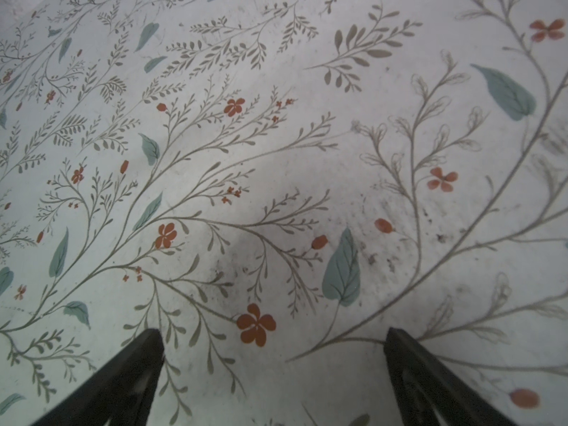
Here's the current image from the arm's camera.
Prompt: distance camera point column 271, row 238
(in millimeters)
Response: 127 mm

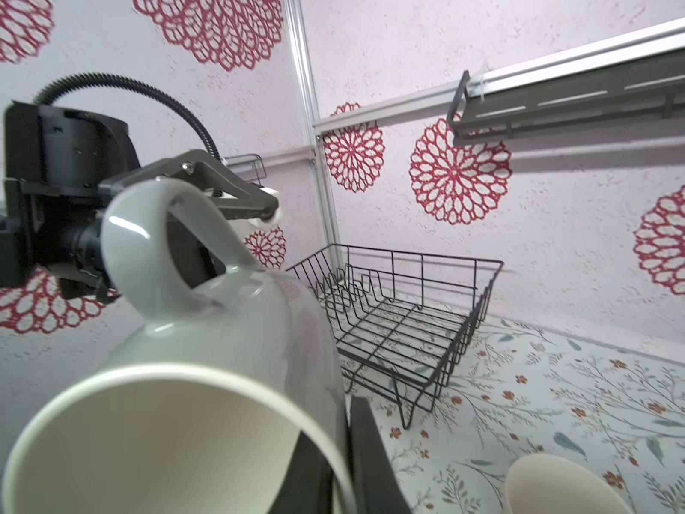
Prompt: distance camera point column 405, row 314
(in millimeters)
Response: 659 mm

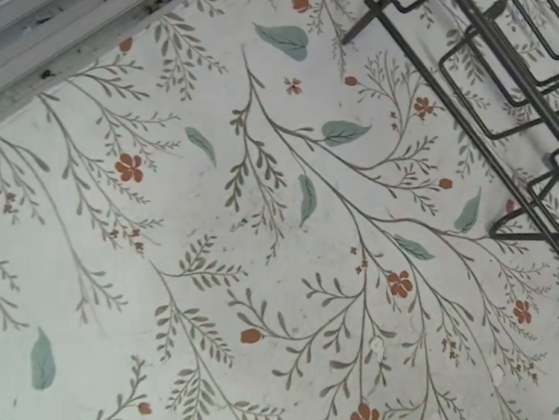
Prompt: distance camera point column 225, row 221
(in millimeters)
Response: 270 mm

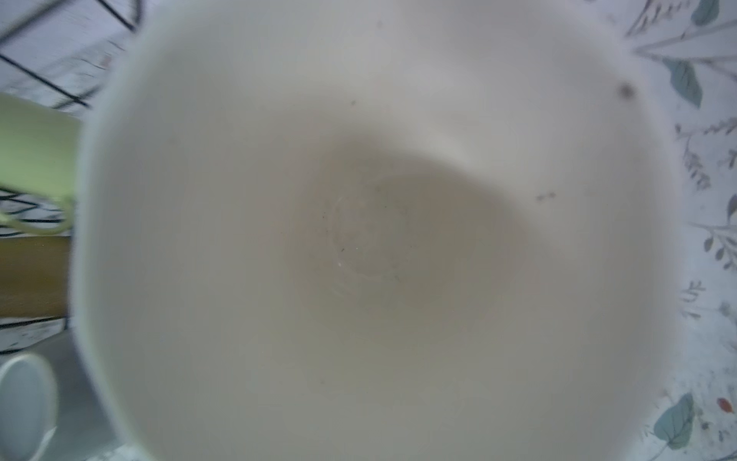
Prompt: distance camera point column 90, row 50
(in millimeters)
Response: 363 mm

